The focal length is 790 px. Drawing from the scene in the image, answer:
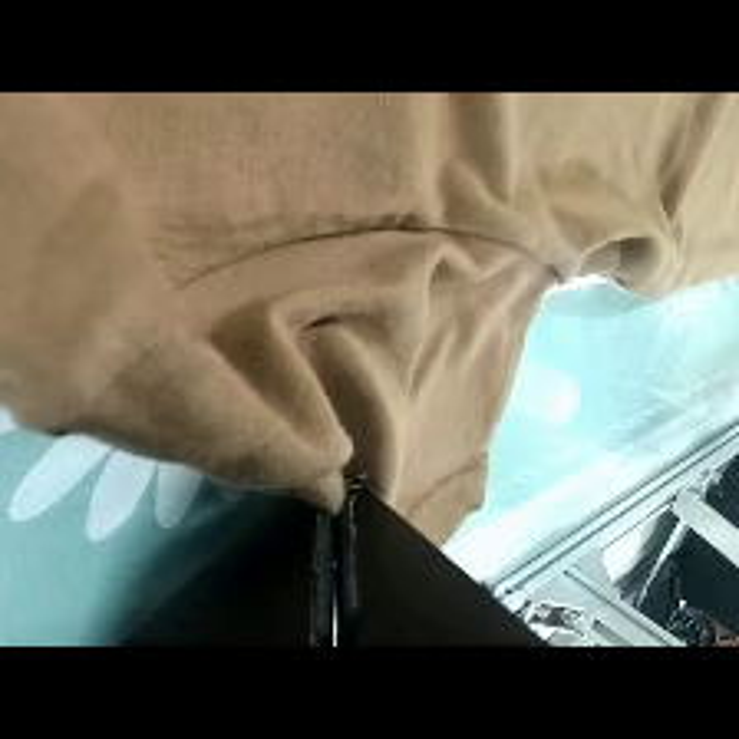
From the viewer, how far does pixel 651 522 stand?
0.565 metres

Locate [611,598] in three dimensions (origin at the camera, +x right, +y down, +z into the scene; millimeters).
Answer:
(150, 121, 444)

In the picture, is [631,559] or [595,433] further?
[631,559]

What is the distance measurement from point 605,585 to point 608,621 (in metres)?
0.021

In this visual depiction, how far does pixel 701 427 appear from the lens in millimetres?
554

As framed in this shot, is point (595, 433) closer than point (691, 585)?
Yes

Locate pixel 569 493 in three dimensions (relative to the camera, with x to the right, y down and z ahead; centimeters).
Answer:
(11.7, 5.8, 41.4)

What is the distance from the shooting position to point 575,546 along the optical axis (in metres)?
0.450

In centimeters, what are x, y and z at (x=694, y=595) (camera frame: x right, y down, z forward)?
(27.9, 17.0, 63.2)

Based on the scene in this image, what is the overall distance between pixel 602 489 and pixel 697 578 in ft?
0.776

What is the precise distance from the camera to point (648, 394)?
1.411ft

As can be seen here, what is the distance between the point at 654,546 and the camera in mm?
614

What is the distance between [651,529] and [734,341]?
15.4 cm

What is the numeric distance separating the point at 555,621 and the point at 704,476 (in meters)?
0.223

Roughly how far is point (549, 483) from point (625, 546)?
0.199 m

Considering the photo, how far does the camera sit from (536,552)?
422mm

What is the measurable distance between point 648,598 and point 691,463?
0.147 metres

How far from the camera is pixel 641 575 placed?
629 mm

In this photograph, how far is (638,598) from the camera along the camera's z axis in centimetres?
64.2

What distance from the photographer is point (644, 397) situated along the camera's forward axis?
42.9 cm
